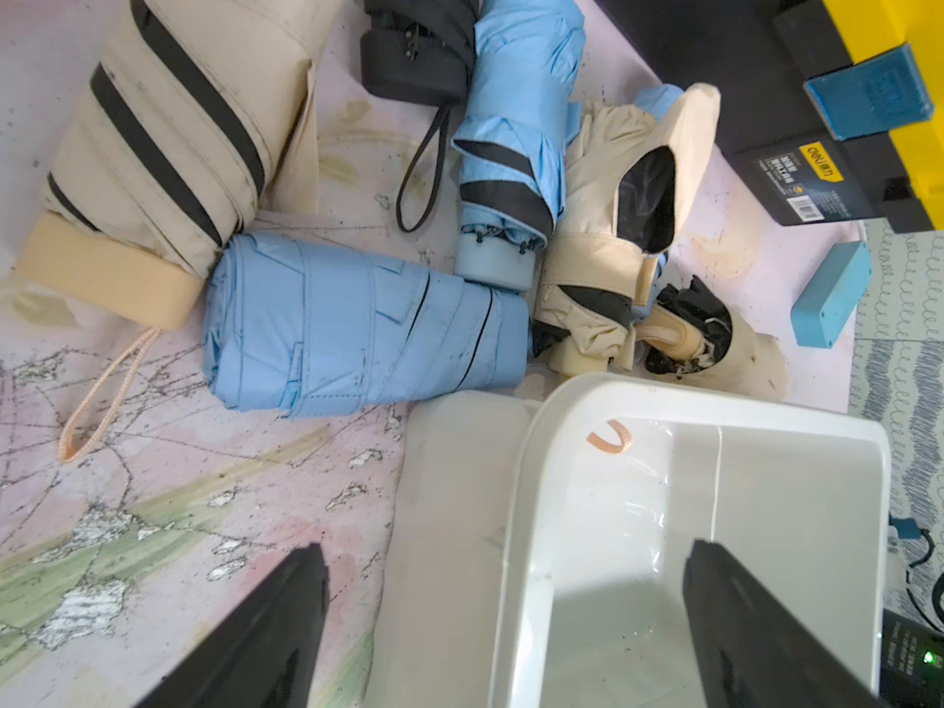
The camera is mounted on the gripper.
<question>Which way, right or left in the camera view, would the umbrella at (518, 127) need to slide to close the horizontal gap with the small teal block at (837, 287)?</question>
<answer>right</answer>
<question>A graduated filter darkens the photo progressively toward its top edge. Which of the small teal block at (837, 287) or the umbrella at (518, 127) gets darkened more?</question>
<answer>the umbrella</answer>
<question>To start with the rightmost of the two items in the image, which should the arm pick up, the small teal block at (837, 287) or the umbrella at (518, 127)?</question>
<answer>the small teal block</answer>
